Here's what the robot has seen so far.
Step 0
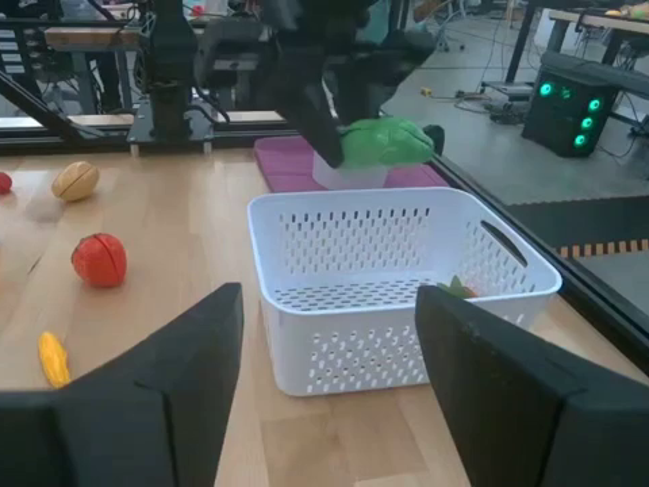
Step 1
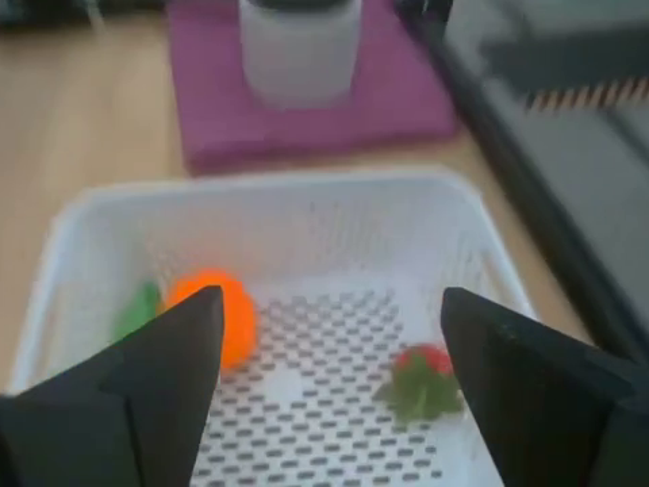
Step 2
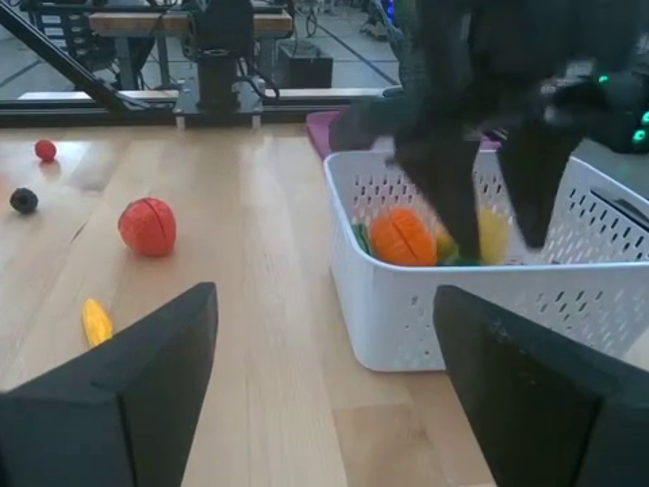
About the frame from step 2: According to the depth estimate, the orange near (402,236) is 1.1 feet from the camera.
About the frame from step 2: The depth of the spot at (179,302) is 0.3 feet.
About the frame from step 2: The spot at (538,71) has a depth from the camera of 0.7 feet.
